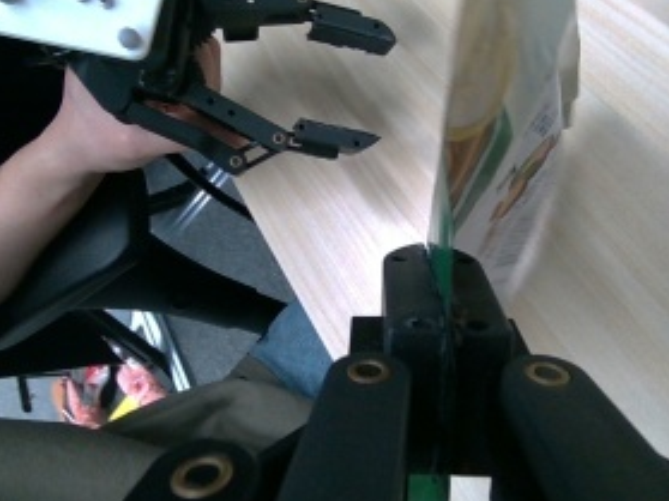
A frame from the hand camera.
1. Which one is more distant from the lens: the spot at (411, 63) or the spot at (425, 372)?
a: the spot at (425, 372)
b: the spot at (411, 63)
b: the spot at (411, 63)
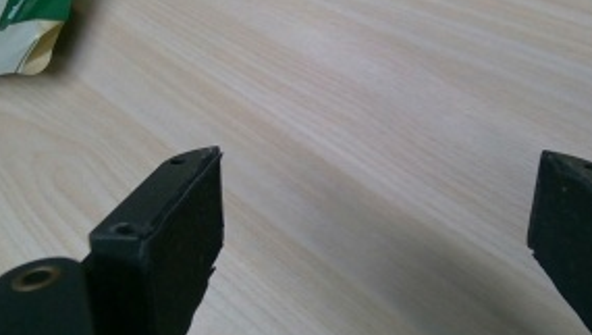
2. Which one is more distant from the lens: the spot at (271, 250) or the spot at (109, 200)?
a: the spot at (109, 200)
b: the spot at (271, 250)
a: the spot at (109, 200)
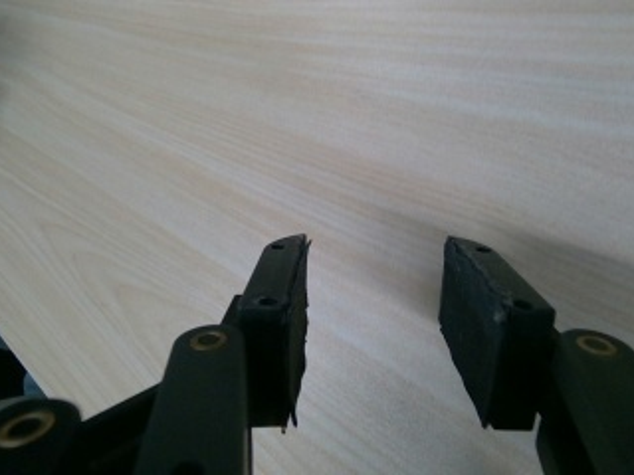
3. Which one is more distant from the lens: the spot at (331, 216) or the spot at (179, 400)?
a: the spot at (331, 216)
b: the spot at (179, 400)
a: the spot at (331, 216)
